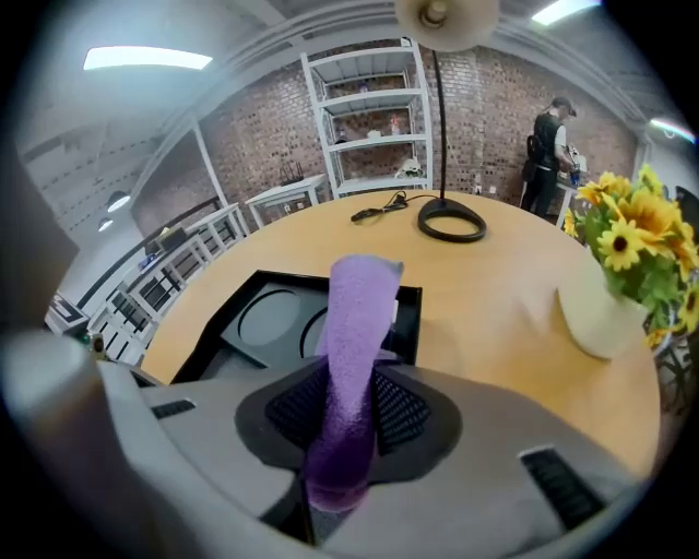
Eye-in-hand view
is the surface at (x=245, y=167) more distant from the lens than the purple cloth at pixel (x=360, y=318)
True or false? True
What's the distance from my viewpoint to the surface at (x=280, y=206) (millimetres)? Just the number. 2326
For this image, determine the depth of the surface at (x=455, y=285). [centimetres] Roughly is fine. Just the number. 19
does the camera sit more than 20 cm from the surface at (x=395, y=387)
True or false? False
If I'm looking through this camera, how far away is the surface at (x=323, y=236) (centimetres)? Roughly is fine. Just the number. 36
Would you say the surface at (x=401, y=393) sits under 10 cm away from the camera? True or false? True
